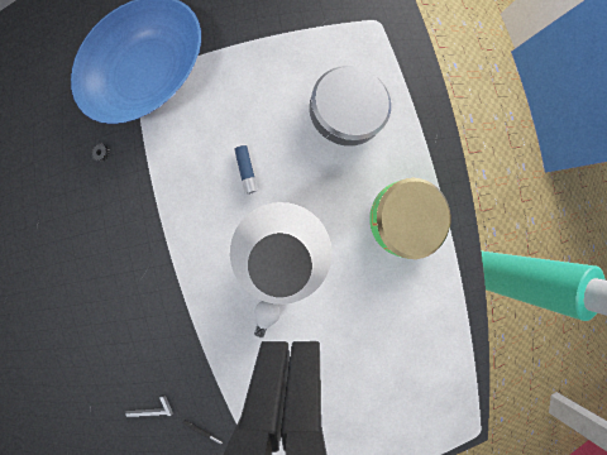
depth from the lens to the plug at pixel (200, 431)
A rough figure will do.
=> approximately 33 centimetres
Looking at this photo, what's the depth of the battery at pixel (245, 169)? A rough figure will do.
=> approximately 32 centimetres
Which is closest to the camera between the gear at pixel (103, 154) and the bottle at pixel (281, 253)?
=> the bottle
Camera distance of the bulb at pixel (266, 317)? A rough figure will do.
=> approximately 31 centimetres
